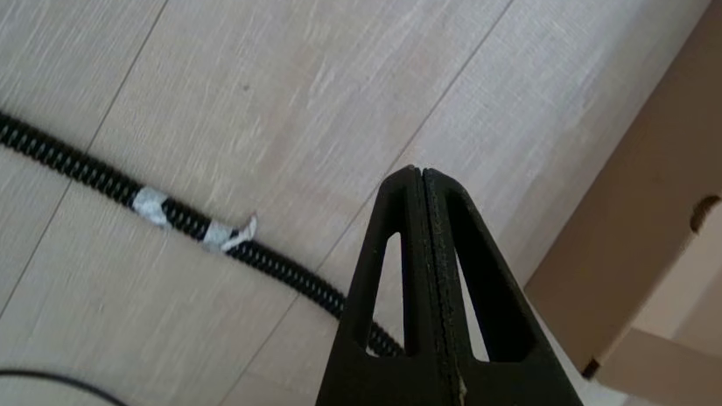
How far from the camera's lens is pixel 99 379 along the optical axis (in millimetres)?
510

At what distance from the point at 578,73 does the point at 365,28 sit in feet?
0.56

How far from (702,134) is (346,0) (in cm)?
26.4

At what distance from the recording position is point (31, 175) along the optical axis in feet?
1.38

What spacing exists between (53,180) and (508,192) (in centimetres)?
35.4

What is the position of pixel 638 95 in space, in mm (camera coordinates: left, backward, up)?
(-221, -457, 86)

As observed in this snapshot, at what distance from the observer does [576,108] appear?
0.46m

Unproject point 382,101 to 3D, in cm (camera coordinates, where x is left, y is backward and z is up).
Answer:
(-1.4, -43.2, 7.6)

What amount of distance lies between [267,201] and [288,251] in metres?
0.05

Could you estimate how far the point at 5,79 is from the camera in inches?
15.31

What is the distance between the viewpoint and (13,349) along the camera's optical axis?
0.48 m

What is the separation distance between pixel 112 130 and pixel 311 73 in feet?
0.49

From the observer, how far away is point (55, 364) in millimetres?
497

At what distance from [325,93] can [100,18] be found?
0.16m

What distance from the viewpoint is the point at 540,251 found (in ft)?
1.68

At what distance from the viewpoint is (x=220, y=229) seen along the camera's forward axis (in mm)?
441

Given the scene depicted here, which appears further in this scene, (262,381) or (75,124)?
(262,381)

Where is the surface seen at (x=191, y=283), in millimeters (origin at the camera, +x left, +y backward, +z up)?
(143, -480, -67)

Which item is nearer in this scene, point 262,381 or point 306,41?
point 306,41

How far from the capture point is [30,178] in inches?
16.60
